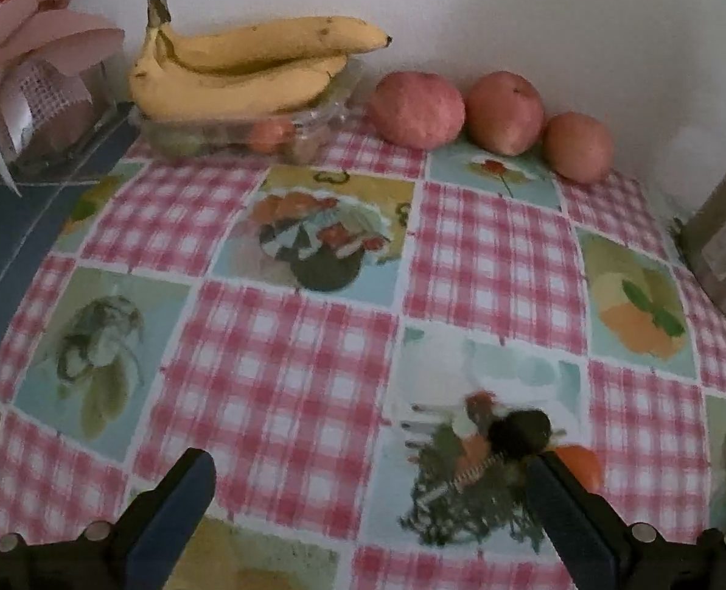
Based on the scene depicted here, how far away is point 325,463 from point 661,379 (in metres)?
0.233

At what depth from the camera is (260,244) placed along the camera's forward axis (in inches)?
9.28

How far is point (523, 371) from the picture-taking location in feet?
0.647

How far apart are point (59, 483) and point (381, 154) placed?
331mm

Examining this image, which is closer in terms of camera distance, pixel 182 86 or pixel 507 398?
pixel 507 398

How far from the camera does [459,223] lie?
0.254m

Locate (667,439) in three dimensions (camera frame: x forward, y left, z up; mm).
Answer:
(173, -204, -88)

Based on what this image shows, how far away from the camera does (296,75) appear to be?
9.67 inches

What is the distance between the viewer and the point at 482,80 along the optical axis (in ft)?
0.924

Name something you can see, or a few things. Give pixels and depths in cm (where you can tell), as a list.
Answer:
- orange fruit [583,464]: 14.0 cm
- dark fruit [520,431]: 16.3 cm
- pink bouquet [14,66]

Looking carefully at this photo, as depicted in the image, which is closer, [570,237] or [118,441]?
[118,441]

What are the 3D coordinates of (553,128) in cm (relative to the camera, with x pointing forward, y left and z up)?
(28.5, -17.0, 15.7)

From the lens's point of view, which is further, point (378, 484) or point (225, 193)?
point (225, 193)

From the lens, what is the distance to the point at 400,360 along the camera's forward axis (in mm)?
198

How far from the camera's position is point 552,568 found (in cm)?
13.6

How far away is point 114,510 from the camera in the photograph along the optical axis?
0.461 ft

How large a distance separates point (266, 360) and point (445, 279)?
0.117 meters

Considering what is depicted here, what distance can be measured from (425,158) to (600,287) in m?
0.174
